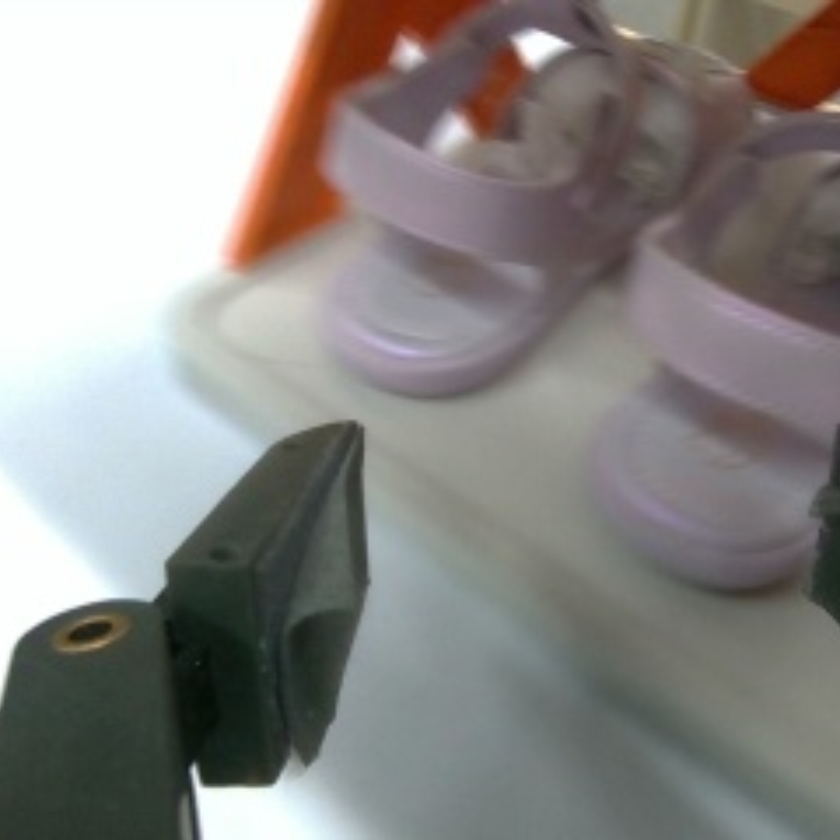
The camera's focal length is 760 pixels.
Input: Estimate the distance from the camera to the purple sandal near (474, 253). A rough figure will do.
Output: roughly 163 millimeters
